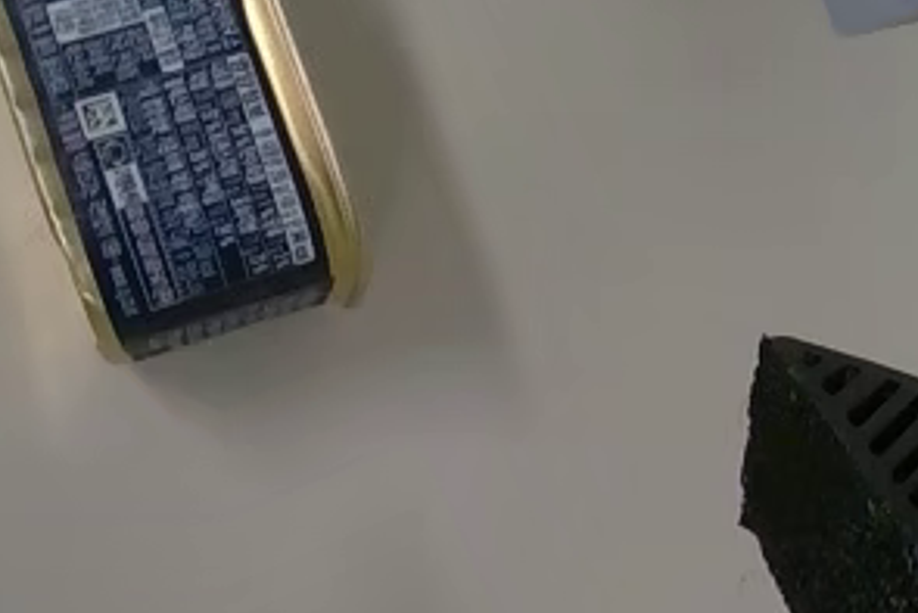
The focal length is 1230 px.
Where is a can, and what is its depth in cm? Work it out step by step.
Location: (157, 85)
Edges: (15, 126), (288, 31)
Apparent size = √((288 − 15)² + (126 − 31)²) = 289 px
Actual size ≈ 5.0 cm
Depth = focal length × actual size ÷ apparent size = 1230 × 5.0 ÷ 289 = 21.3 cm
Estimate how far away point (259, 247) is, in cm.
21.6
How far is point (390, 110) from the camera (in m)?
0.279
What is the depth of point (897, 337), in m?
0.295
